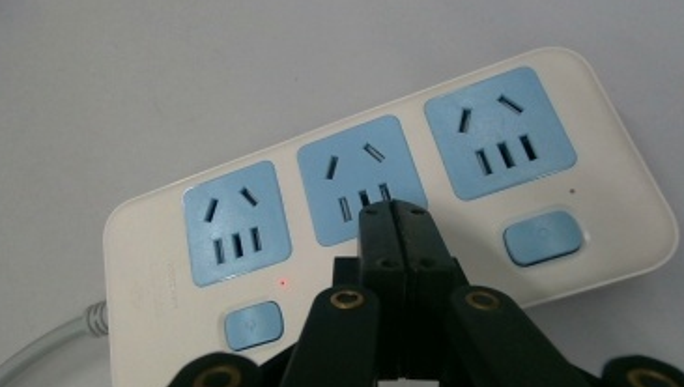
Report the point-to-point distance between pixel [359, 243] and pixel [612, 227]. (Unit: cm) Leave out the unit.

6.7

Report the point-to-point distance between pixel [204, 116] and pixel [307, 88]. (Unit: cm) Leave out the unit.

4.9

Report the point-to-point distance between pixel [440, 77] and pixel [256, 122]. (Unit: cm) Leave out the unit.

7.7

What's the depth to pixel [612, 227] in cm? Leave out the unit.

10.1

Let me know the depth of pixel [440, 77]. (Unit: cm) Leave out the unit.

15.7

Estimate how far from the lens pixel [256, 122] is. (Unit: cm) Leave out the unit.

17.3

